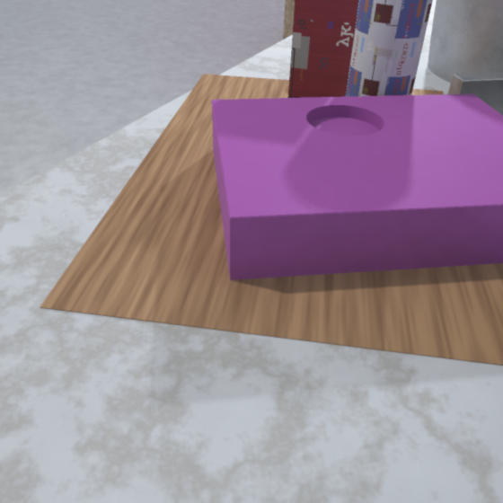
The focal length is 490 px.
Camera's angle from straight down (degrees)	52°
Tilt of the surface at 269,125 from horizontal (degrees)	0°
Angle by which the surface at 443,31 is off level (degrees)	85°
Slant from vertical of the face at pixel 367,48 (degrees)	0°
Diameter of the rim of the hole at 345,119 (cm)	5.3 centimetres
